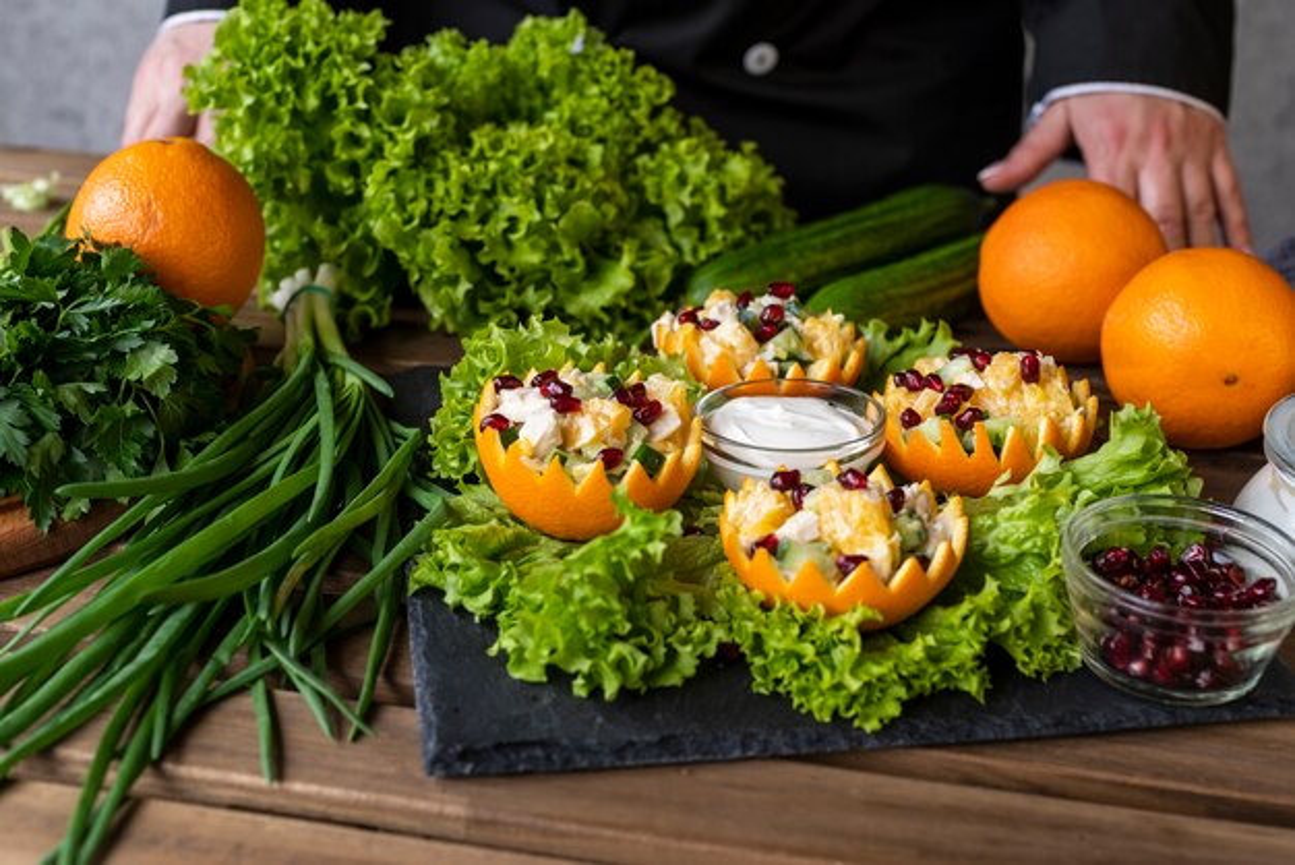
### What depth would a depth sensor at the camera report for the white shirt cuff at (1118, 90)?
116 cm from the camera.

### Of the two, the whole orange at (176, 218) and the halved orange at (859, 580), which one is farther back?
The whole orange is the more distant one.

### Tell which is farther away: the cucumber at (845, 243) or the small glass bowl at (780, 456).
It's the cucumber.

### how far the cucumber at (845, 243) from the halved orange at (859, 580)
They're about 37 cm apart.

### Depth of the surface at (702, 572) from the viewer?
Estimated at 80 cm.

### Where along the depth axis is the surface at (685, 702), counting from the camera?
About 75 cm from the camera.

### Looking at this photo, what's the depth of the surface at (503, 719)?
About 74 cm.

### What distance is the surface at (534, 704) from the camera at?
Estimated at 75 cm.

